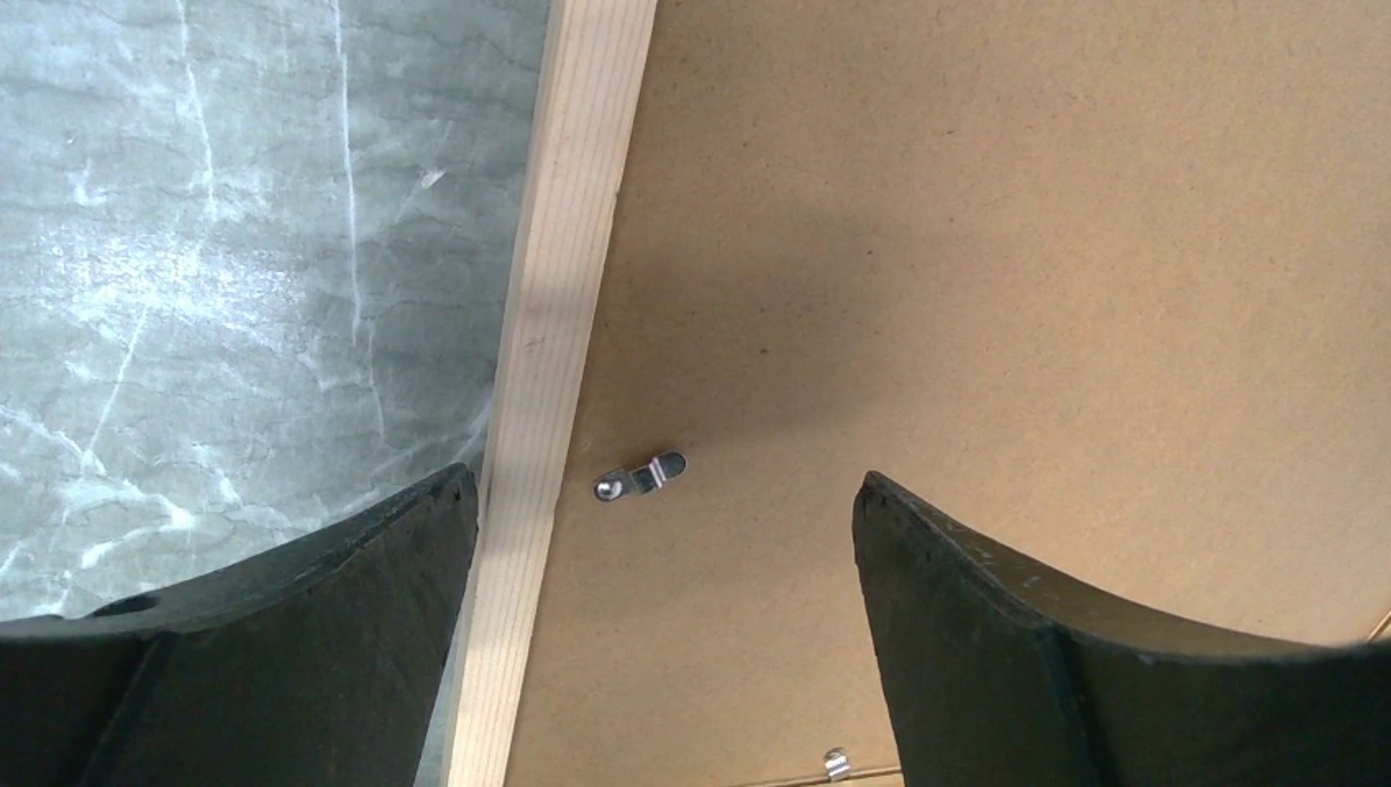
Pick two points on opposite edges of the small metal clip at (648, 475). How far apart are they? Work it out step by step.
Actual span ≈ 2.3 cm
Edges: (594, 494), (686, 462)
Span in pixels = √((686 - 594)² + (494 - 462)²) = 97 px
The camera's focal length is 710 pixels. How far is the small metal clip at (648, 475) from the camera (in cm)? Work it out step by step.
Distance = focal length × actual span / span in pixels = 710 × 2.3 / 97 = 16.8 cm
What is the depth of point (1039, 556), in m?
0.229
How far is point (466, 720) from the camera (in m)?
0.182
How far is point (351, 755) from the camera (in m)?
0.094
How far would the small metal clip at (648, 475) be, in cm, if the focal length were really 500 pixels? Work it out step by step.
Distance = focal length × actual span / span in pixels = 500 × 2.3 / 97 = 11.9 cm
